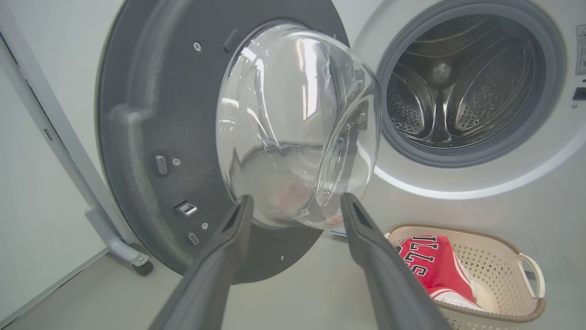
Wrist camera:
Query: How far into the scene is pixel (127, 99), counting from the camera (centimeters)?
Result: I'd estimate 16.4 cm.
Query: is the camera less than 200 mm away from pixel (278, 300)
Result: No
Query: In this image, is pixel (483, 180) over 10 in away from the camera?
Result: Yes
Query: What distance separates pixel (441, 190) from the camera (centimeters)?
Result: Roughly 53.7 cm.
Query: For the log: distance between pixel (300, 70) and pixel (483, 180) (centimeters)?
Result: Somewhere around 49.9 cm.
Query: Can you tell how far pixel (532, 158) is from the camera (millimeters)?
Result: Its depth is about 428 mm.
